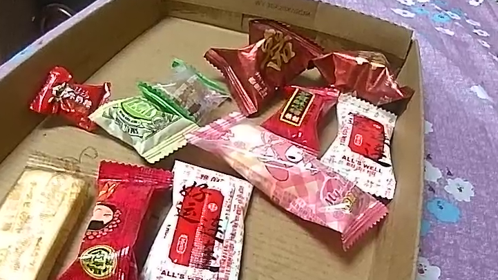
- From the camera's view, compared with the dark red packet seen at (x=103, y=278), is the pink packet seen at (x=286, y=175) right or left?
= right
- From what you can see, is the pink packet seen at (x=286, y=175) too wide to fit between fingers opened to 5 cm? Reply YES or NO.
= NO
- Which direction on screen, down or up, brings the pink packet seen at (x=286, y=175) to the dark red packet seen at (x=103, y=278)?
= down
